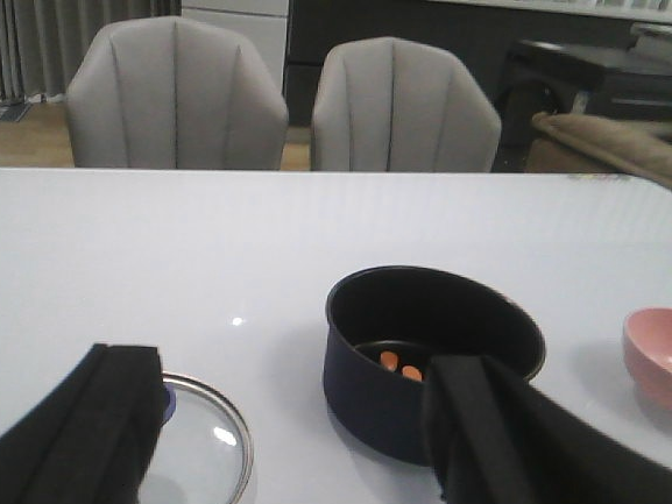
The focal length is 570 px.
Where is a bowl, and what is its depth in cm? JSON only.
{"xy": [407, 311], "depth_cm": 53.5}
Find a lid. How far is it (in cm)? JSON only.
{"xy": [195, 483], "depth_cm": 40.8}
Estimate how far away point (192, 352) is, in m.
0.530
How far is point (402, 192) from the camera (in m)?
0.932
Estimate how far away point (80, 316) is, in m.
0.562
